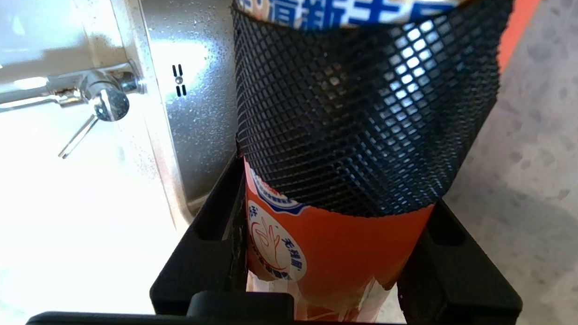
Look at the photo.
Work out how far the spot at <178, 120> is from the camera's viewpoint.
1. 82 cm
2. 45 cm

2. 45 cm

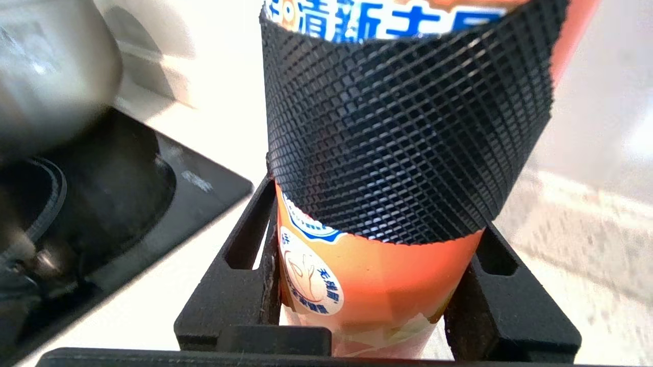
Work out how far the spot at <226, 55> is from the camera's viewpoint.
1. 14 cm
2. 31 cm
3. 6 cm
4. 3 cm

2. 31 cm

